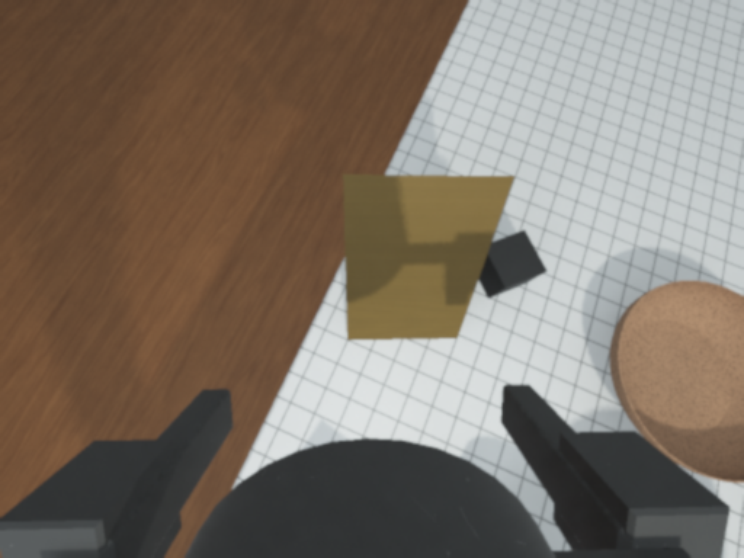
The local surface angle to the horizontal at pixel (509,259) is 0°.
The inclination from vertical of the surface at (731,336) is 53°.
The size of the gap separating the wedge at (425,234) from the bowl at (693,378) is 92 mm.
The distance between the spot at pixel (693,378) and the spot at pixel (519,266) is 144 mm.
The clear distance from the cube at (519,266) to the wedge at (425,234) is 13 mm.
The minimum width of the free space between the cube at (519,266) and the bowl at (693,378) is 55 mm.
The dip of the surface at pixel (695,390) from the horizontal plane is 0°.
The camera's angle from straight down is 16°.
